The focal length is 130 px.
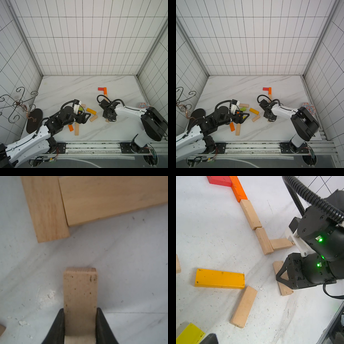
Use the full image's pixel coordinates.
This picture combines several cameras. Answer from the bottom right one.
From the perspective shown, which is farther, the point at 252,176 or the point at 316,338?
the point at 252,176

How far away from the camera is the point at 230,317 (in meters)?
0.251

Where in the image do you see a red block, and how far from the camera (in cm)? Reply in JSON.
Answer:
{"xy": [218, 177], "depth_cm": 37.4}

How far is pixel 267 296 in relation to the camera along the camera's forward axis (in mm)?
309

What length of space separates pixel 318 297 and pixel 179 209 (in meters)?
0.422

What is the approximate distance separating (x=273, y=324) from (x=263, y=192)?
409 millimetres

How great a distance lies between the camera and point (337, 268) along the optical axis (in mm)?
183

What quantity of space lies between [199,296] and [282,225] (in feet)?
1.091

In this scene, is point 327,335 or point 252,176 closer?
point 327,335

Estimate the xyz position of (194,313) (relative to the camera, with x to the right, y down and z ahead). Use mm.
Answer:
(-108, 85, 228)

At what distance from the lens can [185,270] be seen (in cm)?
25.1

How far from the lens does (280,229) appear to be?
17.33 inches

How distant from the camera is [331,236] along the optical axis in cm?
14.1

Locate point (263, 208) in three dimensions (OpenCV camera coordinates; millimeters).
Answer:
(15, -158, 442)

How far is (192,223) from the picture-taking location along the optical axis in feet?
0.973

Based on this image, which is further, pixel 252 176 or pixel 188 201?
pixel 252 176

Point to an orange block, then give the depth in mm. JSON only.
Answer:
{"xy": [238, 187], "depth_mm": 399}

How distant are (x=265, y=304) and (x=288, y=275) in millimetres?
85

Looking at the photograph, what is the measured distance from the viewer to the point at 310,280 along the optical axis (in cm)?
24.4
